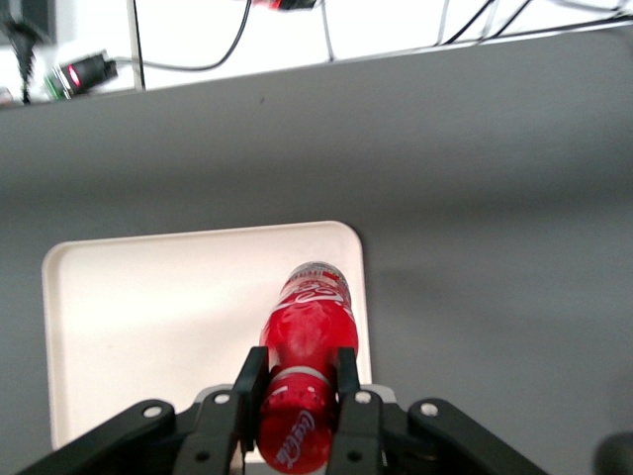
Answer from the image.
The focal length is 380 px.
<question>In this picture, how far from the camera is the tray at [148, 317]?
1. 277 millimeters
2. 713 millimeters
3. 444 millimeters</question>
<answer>3</answer>
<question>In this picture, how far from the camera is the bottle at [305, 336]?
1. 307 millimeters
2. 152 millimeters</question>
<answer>2</answer>
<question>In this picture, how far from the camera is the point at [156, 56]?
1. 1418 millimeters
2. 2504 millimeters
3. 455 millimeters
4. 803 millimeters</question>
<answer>3</answer>
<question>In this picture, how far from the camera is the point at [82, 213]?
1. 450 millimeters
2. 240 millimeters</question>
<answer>1</answer>
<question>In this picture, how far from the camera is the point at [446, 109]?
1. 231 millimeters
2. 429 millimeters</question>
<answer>2</answer>
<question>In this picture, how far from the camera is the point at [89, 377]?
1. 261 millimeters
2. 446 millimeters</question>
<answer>2</answer>
